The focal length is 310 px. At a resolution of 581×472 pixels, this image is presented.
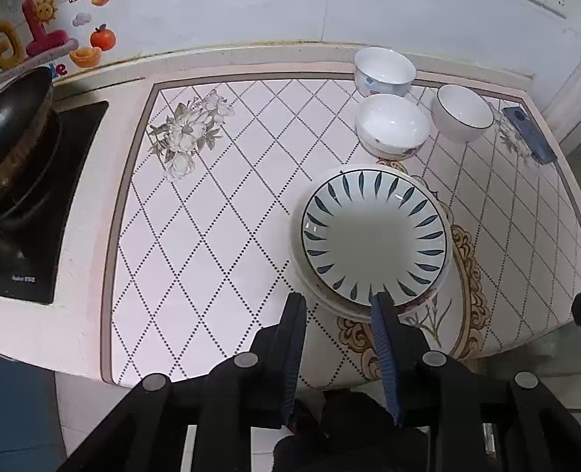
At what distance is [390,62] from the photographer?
0.469m

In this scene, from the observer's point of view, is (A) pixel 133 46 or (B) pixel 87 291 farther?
(A) pixel 133 46

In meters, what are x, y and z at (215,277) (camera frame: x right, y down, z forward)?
(-0.096, 0.053, 0.381)

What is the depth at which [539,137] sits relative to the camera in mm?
471

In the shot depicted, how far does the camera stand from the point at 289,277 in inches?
15.06

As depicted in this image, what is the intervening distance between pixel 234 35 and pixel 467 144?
477mm

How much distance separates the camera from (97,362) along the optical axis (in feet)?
1.098

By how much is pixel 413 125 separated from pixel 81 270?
56.1 centimetres

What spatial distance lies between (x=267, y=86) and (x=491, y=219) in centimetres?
45.0

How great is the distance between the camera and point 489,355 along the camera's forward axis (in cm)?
33.7

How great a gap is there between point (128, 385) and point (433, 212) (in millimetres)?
460

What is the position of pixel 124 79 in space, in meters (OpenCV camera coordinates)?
(-0.367, -0.318, 0.521)

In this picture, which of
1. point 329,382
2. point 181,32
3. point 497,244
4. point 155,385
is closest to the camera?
point 155,385

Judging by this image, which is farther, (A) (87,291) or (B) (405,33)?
(B) (405,33)

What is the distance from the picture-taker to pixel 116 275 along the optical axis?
0.381 metres

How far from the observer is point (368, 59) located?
0.471 meters

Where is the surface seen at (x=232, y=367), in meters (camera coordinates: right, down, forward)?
(-0.017, 0.035, 0.077)

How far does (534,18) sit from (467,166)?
388mm

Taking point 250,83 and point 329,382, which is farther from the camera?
point 250,83

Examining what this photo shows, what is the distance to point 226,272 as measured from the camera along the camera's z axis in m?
0.384

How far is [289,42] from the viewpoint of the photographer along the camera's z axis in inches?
19.62

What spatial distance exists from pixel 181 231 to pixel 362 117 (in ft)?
1.031

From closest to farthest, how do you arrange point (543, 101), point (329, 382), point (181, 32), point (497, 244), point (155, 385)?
point (155, 385), point (329, 382), point (497, 244), point (181, 32), point (543, 101)
